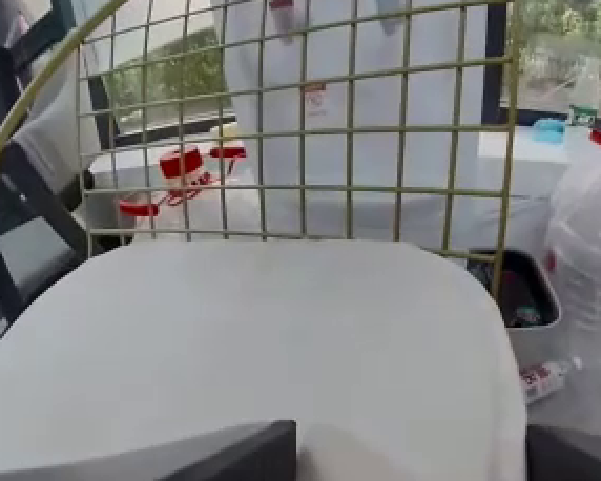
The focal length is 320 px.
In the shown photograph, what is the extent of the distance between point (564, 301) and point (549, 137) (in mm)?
458

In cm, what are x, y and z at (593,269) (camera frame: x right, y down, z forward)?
(51.2, 4.2, 40.2)

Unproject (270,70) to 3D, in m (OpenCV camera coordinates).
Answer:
(-0.042, -0.194, 0.355)

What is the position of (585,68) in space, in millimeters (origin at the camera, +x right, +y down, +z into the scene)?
(585, -411, 472)

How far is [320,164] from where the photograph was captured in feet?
1.337

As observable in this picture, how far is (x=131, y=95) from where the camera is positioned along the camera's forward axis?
145.7cm

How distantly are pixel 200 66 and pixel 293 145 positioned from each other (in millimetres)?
1071

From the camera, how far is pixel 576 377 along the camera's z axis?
0.467 metres

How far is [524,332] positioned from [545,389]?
0.173m

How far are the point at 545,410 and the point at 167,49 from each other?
5.656ft

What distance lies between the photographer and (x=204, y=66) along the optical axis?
1215 millimetres

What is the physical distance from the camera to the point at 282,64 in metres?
0.345

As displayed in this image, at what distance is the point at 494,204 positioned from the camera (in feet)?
2.211

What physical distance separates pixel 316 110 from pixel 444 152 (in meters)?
0.164

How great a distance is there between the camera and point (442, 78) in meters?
0.288

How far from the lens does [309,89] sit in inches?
15.13

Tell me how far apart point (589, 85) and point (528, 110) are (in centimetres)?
27.2

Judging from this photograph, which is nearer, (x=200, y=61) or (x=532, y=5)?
(x=532, y=5)

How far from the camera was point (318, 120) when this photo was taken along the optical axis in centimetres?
38.6
